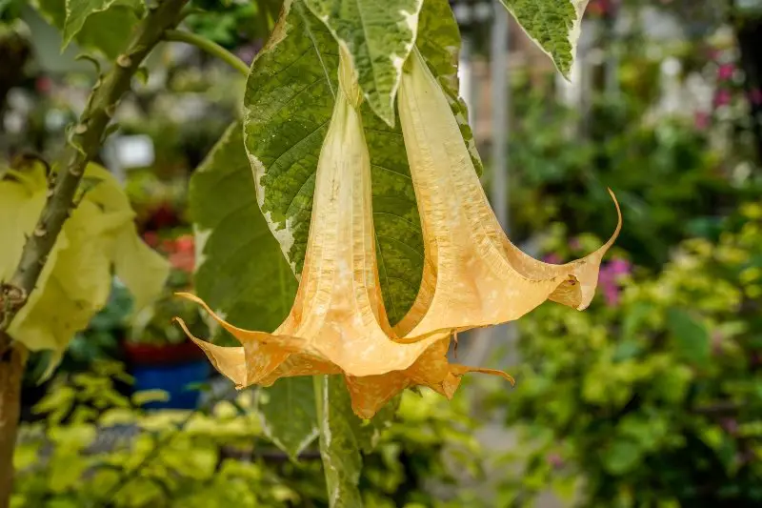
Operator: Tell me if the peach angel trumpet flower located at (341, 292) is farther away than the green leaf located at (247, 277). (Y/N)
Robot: N
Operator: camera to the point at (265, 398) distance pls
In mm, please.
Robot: 1194 mm
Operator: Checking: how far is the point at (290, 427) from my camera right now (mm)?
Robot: 1178 mm
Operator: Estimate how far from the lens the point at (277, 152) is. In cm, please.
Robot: 94.3 cm
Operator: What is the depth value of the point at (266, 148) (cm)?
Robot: 94.1 cm
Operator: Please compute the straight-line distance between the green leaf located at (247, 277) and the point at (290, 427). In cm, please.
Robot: 14.1 cm
